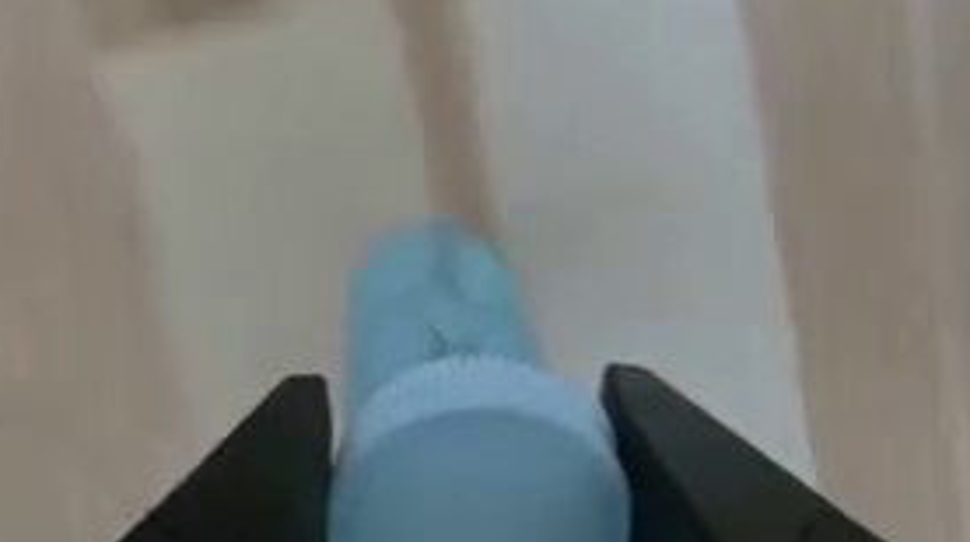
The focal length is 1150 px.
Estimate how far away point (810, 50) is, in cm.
14.7
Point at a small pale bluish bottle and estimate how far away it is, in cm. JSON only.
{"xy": [477, 508], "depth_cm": 8.9}
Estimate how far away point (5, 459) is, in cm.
18.2
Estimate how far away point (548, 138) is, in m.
0.155
